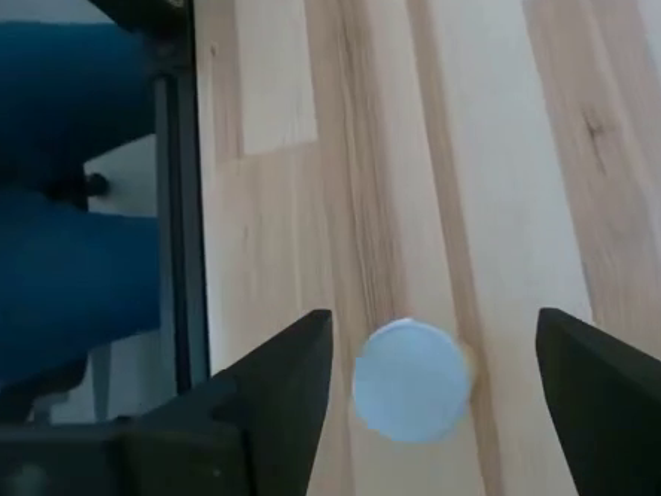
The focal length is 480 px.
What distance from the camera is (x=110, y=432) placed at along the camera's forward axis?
1.60 inches

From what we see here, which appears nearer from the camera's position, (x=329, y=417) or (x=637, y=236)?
(x=637, y=236)

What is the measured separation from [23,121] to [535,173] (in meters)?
0.672

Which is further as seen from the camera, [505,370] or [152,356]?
[152,356]

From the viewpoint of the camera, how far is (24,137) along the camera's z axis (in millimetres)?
650

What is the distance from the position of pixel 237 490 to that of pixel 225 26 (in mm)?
212

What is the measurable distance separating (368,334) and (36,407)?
28.30 inches

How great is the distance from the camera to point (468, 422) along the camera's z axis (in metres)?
0.158

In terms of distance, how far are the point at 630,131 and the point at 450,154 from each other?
6.2cm

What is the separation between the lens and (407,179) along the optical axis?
18.0cm

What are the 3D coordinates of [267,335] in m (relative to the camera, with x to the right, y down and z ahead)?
(-0.024, 0.034, 0.190)

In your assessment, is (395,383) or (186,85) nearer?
(395,383)

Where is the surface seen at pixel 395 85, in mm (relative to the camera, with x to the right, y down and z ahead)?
(26, -64, 189)

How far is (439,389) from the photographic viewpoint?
0.104 meters

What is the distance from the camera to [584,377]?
7.9 centimetres

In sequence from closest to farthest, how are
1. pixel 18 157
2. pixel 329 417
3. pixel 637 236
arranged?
1. pixel 637 236
2. pixel 329 417
3. pixel 18 157

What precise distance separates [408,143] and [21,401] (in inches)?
26.59

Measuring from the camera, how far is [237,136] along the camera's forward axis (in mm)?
211

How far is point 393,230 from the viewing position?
179 mm

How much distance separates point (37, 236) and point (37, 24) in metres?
0.296

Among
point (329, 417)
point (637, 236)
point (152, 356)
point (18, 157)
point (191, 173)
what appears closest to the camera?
point (637, 236)

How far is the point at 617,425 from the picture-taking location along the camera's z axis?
69mm

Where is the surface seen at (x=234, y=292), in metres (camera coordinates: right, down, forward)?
(-0.038, 0.018, 0.198)
